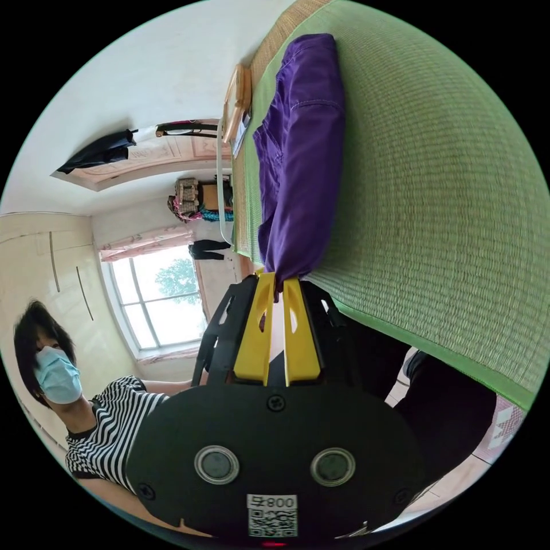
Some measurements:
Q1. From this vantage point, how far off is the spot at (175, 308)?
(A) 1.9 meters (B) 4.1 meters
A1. B

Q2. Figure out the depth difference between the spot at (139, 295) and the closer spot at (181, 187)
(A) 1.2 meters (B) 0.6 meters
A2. A

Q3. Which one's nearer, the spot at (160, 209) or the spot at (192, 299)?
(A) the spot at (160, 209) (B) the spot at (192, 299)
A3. A

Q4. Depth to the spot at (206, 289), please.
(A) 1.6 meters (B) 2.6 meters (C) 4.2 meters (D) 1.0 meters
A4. C

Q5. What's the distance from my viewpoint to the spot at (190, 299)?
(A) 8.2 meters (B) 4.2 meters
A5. B

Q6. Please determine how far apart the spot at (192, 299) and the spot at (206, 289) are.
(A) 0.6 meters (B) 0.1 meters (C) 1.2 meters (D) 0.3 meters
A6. A

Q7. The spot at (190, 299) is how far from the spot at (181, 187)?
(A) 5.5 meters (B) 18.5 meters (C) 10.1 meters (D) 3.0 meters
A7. D

